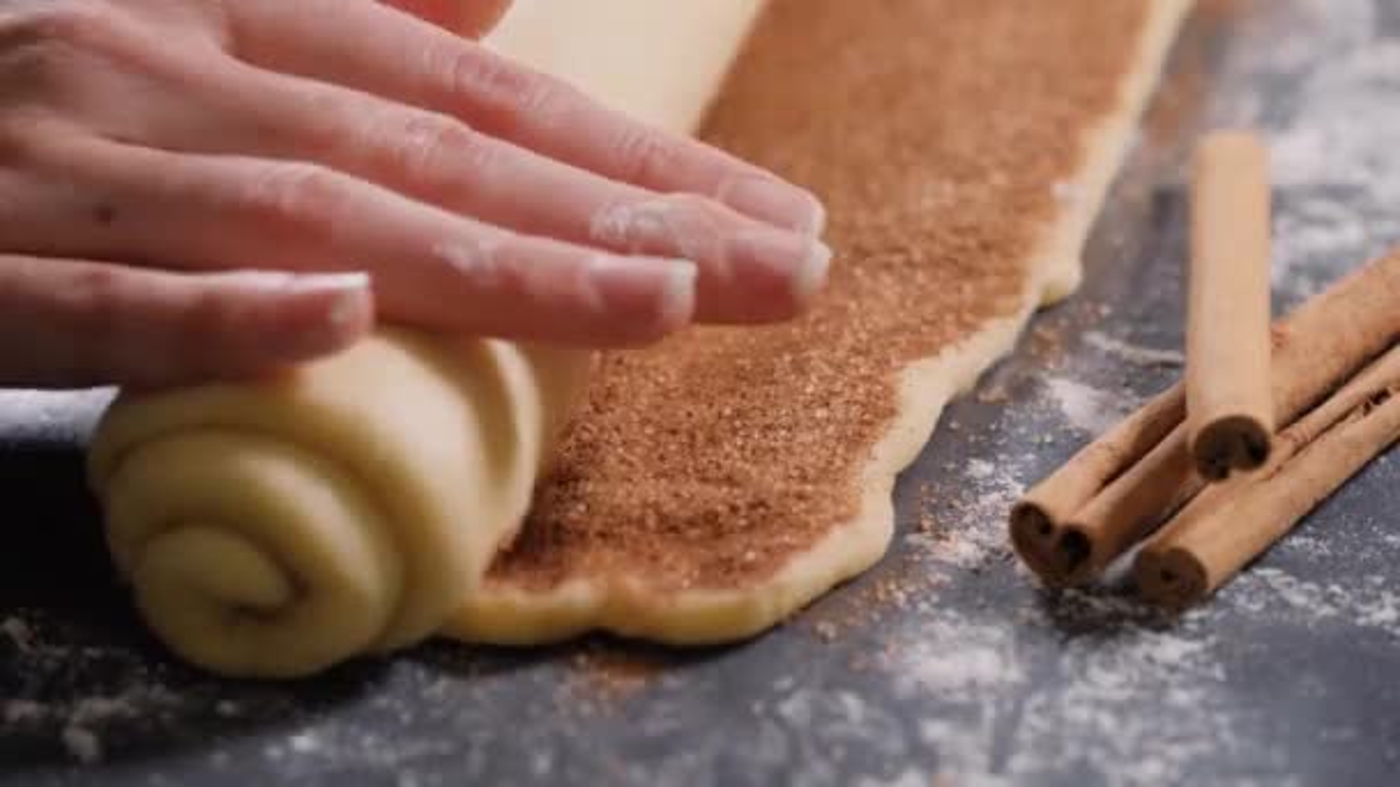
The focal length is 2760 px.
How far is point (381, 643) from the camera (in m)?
0.358
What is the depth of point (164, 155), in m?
0.358
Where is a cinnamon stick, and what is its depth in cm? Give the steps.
Position in the image: (1228, 307)
Endpoints: (1223, 477), (1228, 132)
Apparent size = sqrt((1228 - 1223)^2 + (477 - 132)^2) = 345 px
Actual size: about 5.0 cm
Depth = focal length * actual size / apparent size = 2760 * 5.0 / 345 = 40.0 cm
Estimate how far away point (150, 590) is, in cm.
35.3
